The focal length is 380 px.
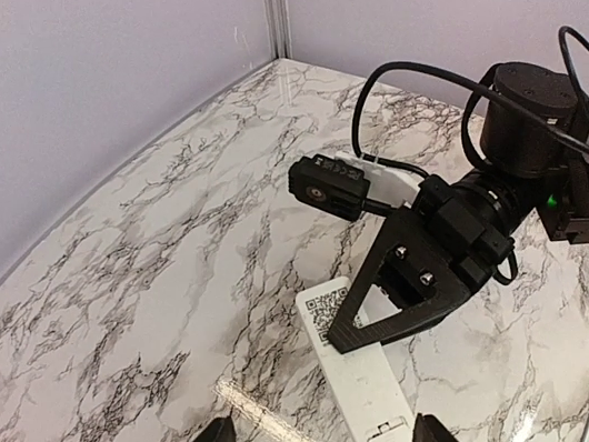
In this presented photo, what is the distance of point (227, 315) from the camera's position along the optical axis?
37.7 centimetres

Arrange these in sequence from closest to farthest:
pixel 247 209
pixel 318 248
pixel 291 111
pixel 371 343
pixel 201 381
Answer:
pixel 371 343 < pixel 201 381 < pixel 318 248 < pixel 247 209 < pixel 291 111

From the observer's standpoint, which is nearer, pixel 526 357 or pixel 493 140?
pixel 493 140

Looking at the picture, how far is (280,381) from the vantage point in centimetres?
32.5

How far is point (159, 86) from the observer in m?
0.596

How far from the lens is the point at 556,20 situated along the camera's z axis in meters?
0.430

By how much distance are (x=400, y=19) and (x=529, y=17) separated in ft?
0.746

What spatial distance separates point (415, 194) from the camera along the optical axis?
0.229 metres

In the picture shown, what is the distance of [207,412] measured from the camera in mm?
311

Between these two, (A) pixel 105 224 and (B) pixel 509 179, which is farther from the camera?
(A) pixel 105 224

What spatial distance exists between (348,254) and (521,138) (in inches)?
9.77

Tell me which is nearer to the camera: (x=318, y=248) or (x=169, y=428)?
(x=169, y=428)

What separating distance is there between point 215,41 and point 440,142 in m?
0.448

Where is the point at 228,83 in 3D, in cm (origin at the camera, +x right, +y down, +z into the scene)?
(-13.4, -27.3, 71.1)

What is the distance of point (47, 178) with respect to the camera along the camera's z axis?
48.9cm

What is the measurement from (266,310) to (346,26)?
56.8cm

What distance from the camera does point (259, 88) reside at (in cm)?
68.0

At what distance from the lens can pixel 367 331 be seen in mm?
193

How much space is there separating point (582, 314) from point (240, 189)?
451 mm

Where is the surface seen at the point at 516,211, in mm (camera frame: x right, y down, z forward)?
(149, -8, 222)

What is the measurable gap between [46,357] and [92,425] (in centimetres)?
11.5

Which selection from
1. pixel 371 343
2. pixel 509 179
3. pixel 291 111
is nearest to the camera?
pixel 371 343

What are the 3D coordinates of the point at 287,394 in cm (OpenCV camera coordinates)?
(-0.8, 15.7, 31.6)
